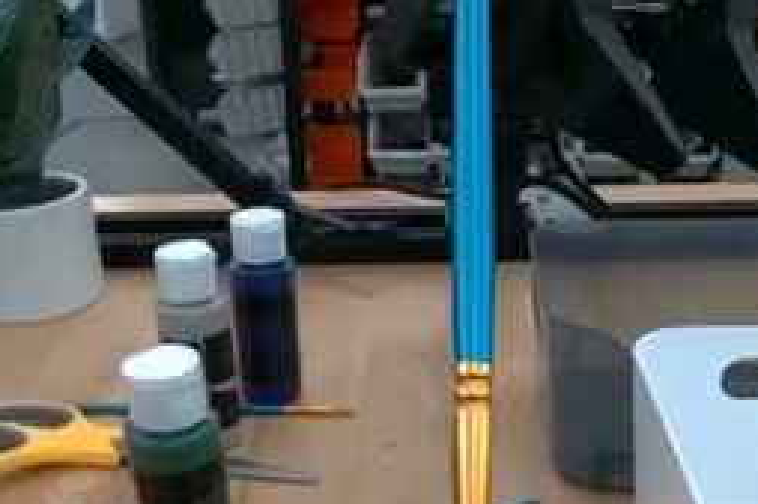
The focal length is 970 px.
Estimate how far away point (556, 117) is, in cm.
34.3
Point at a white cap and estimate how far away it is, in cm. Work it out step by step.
Pixel: (165, 377)
Endpoints: (159, 348), (171, 430)
Apparent size = √((171 - 159)² + (430 - 348)²) = 83 px
Real size ≈ 2.9 cm
Distance = focal length × real size / apparent size = 970 × 2.9 / 83 = 33.9 cm
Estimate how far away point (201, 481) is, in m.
0.339
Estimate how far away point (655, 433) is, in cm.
33.5
